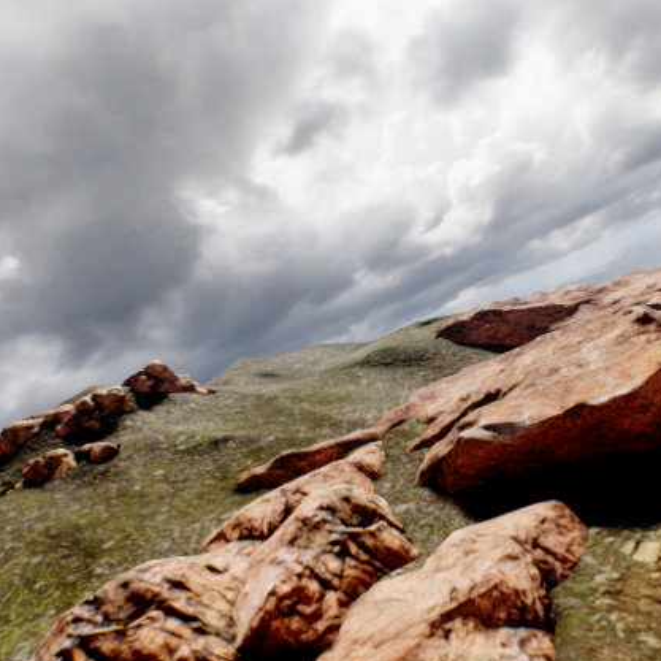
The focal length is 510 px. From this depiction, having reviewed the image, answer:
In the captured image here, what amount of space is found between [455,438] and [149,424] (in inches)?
2061

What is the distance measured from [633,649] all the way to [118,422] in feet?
242

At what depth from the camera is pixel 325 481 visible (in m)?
53.1

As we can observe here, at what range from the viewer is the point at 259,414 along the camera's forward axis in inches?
3188

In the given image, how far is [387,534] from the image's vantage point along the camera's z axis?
4078 cm

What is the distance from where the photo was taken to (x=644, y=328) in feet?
190

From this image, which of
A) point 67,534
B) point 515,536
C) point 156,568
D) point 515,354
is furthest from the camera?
point 515,354

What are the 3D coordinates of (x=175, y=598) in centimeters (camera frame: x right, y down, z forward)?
(-1050, 1857, 3628)

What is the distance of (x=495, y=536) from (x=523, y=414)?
46.5ft

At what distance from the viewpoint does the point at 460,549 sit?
118ft

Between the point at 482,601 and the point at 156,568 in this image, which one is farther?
the point at 156,568

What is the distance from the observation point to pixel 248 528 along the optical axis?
4774 cm

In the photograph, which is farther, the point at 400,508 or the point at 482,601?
the point at 400,508

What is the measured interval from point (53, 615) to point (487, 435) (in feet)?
133

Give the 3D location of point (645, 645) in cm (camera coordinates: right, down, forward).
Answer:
(1797, 1800, 2730)

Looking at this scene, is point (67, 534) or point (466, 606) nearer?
point (466, 606)

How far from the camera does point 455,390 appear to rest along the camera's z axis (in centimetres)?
6824

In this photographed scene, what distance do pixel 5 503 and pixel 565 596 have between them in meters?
65.9

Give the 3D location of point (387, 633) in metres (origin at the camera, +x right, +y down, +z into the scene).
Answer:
(3.66, 18.77, 31.20)

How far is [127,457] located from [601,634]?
62.4 m

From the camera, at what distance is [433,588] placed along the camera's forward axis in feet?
109

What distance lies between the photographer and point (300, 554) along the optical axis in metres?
38.1

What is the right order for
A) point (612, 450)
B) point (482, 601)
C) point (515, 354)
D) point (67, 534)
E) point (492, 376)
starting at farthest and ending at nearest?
point (515, 354) > point (492, 376) > point (67, 534) > point (612, 450) > point (482, 601)
